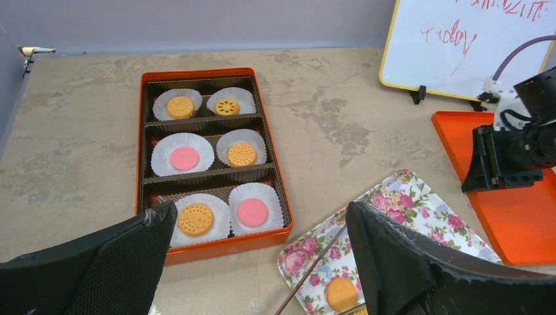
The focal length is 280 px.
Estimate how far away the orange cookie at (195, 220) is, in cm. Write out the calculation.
Actual size ≈ 4.7 cm
Opposite edges: (195, 203), (195, 236)
Size in the image = 236 - 203 = 33 px
Distance from the camera = focal length * actual size / size in the image = 280 * 4.7 / 33 = 39.9 cm
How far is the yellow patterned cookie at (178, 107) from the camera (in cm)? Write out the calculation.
Actual size ≈ 4.7 cm
Opposite edges: (166, 107), (193, 107)
Size in the image = 193 - 166 = 27 px
Distance from the camera = focal length * actual size / size in the image = 280 * 4.7 / 27 = 48.7 cm
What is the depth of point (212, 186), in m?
0.429
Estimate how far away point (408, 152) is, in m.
0.541
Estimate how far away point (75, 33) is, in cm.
56.1
